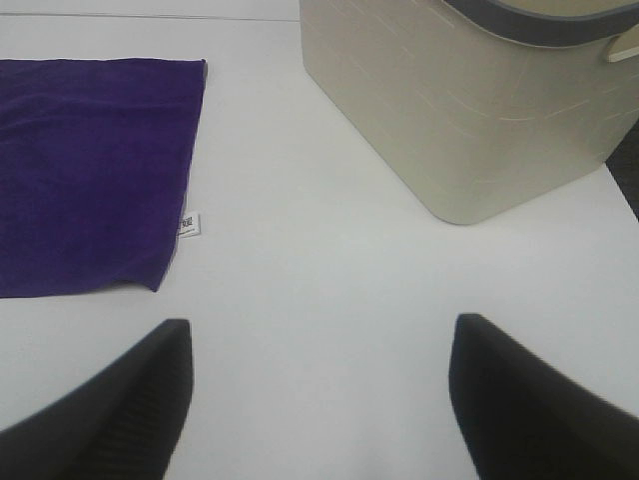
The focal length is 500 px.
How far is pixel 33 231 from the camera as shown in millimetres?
419

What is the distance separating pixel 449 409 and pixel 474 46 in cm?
24.2

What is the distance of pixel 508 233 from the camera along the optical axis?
1.456 ft

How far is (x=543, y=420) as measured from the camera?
0.256 ft

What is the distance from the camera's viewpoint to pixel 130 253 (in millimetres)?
409

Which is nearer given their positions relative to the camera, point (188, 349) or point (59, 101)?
point (188, 349)

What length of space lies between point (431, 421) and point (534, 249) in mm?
182

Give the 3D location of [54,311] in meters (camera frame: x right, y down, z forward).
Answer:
(-0.207, 0.069, 0.393)

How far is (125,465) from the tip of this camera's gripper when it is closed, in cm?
5.0

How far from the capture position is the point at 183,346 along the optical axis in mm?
112

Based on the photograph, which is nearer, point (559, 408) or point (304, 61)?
point (559, 408)

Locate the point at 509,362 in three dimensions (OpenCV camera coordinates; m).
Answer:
(0.035, 0.026, 0.093)

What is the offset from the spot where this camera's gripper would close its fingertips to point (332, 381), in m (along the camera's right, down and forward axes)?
(0.009, 0.081, 0.235)

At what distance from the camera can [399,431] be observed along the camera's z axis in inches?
13.20

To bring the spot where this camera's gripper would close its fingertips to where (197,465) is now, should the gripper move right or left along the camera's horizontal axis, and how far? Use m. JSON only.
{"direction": "left", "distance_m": 0.078}

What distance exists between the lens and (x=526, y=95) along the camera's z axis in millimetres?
332

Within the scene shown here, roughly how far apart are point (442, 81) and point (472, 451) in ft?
0.985

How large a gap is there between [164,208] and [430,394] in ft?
0.884

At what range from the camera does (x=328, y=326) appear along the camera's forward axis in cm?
38.3

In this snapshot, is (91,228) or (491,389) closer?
(491,389)

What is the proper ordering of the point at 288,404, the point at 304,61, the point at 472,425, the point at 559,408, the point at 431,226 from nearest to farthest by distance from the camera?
1. the point at 559,408
2. the point at 472,425
3. the point at 288,404
4. the point at 431,226
5. the point at 304,61

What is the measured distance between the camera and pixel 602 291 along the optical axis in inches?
16.10

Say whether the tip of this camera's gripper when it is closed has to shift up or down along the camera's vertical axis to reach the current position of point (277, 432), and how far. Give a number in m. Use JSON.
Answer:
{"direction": "down", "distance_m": 0.108}

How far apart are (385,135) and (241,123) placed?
0.157 metres

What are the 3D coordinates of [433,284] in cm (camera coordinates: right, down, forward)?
(9.3, 5.0, 40.9)

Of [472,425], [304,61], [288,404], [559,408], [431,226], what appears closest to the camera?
[559,408]

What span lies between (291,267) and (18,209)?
238mm
